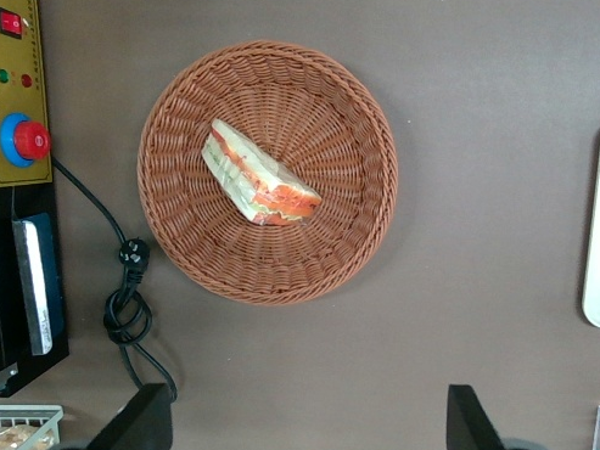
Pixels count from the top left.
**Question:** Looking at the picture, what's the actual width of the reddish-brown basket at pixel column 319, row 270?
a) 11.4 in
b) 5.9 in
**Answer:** a

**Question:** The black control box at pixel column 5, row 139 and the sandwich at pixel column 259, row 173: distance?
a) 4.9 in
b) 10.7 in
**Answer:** b

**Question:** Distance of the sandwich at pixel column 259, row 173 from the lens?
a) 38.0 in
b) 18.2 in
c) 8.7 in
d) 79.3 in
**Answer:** b

